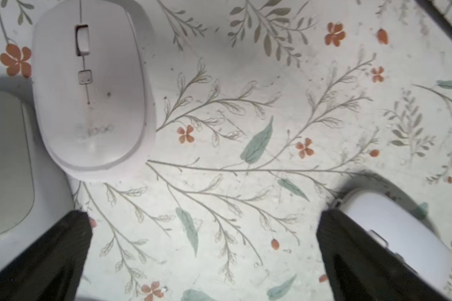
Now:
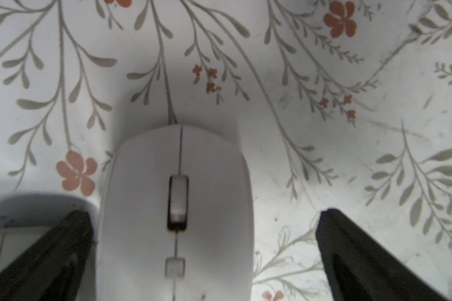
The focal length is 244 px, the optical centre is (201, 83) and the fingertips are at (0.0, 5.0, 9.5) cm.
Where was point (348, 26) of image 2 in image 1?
out of view
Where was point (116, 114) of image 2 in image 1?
[38, 10]
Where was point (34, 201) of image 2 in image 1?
out of view
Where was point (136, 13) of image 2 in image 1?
out of view
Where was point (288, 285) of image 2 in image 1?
[194, 119]
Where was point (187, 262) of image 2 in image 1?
[93, 72]
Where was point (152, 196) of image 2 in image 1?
[64, 40]
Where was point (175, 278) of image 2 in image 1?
[86, 83]
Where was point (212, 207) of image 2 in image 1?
[106, 38]
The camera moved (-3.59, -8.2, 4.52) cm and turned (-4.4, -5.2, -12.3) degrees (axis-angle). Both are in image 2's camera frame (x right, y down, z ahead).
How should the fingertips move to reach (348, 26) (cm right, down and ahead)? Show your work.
In image 1: out of view, so can't triangulate
Depth by eye ≈ 10.0 cm
Right of the camera = (x − centre x) × depth ÷ focal length = (348 − 201) × 10.0 ÷ 244 = 6.0 cm
Down from the camera = (y − centre y) × depth ÷ focal length = (26 − 83) × 10.0 ÷ 244 = -2.3 cm
From the fingertips = (right, down, depth) − fingertips = (6.0, -2.3, 10.0) − (0.0, 5.0, 9.5) = (6.0, -7.3, 0.5) cm
Between the fingers? no
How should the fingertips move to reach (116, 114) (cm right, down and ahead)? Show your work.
In image 1: (38, 10)
Lens distortion: small
With the camera's turn undone = (38, 10) rotated by (4.4, 5.2, 12.3) degrees = (84, -37)
Shift in y = -37 − 114 = -151 px
Pixels from centre = -37 − 83 = -120 px
Depth = (focal length × move down − pixels from centre × move ahead) ÷ shift = (244 × (-8.2) − (-120) × 4.52) ÷ (-151) = (-2000.8 − (-542.4)) ÷ (-151) = -1458.4 ÷ (-151) = 9.7 cm
Right of the camera = (x − centre x) × depth ÷ focal length = (116 − 201) × 9.7 ÷ 244 = -3.4 cm
Down from the camera = (y − centre y) × depth ÷ focal length = (114 − 83) × 9.7 ÷ 244 = 1.2 cm
From the fingertips = (right, down, depth) − fingertips = (-3.4, 1.2, 9.7) − (0.0, 5.0, 9.5) = (-3.4, -3.8, 0.2) cm
Between the fingers? no
